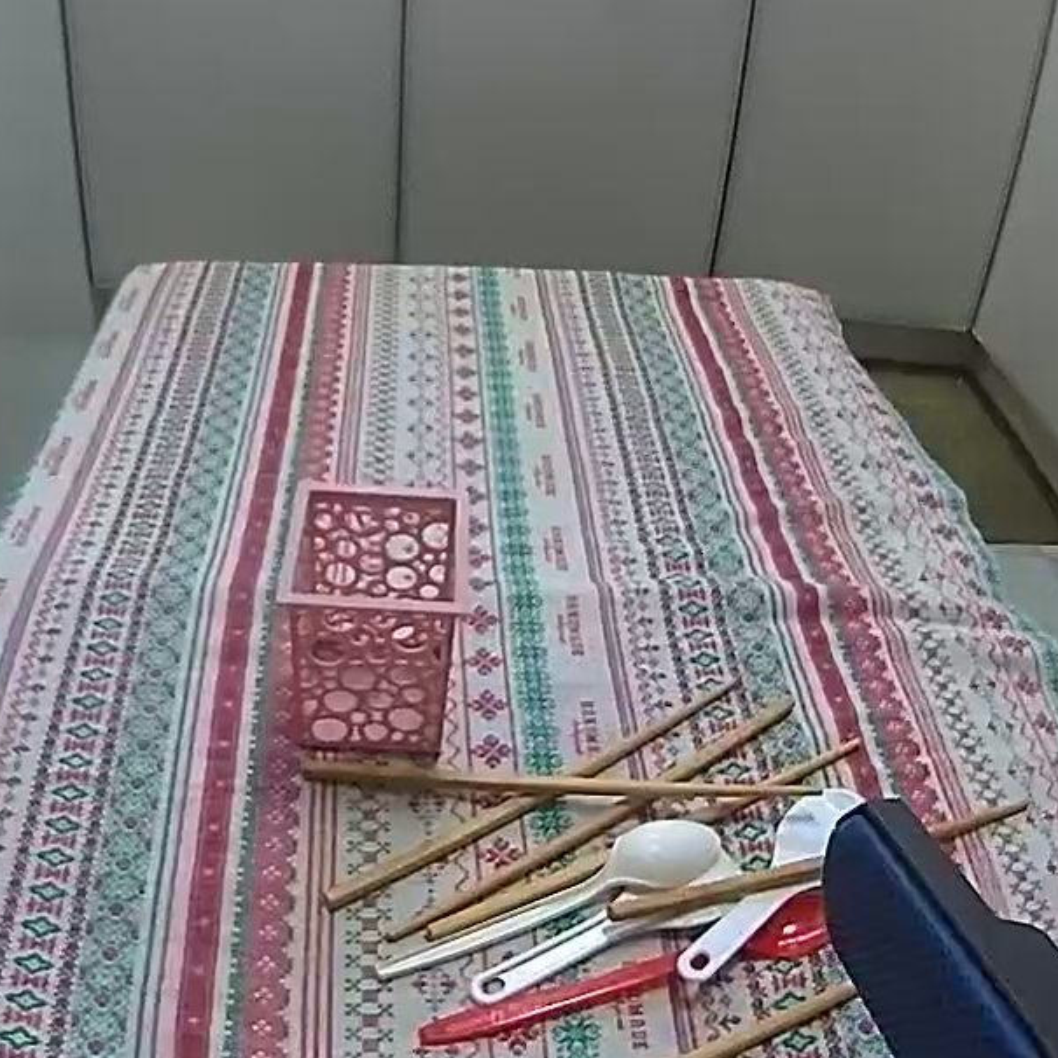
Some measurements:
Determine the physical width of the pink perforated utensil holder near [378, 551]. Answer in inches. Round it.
Roughly 3 inches
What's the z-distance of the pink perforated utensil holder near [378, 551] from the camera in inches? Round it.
Roughly 20 inches
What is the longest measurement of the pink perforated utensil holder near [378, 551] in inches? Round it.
Roughly 5 inches
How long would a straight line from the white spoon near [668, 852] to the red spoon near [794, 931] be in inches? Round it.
Roughly 3 inches
